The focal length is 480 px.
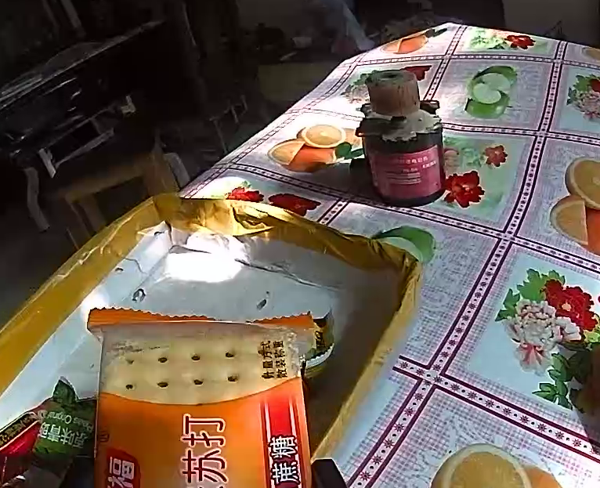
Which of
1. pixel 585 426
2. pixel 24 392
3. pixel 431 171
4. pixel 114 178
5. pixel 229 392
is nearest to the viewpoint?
pixel 229 392

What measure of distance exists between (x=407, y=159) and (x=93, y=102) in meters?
1.581

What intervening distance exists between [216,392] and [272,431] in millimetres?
18

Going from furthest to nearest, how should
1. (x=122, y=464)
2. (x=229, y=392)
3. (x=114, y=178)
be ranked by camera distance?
(x=114, y=178) → (x=229, y=392) → (x=122, y=464)

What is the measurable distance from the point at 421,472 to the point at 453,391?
0.046m

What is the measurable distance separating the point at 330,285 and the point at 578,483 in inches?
6.83

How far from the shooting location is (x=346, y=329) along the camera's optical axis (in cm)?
25.6

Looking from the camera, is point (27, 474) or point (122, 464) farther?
point (27, 474)

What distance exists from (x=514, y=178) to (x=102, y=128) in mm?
1802

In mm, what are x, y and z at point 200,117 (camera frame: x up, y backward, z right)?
(423, -1521, -306)

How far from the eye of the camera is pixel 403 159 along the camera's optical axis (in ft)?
1.055

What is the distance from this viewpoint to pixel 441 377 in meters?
0.224

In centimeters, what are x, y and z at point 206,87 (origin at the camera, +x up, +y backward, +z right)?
(51.4, -148.2, -27.8)

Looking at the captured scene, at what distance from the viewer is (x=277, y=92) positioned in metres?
2.478

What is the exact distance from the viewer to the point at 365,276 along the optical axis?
0.265 m

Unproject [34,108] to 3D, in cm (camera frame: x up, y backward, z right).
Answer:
(50.3, -141.7, -85.9)

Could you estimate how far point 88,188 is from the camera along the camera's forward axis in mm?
1407

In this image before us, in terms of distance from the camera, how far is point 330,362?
242 mm

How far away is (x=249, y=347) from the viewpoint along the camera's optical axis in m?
0.129

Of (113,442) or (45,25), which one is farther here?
(45,25)

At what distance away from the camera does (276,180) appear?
402 millimetres

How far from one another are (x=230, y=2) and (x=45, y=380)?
160.8 centimetres

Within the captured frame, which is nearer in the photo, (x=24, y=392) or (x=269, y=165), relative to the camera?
(x=24, y=392)
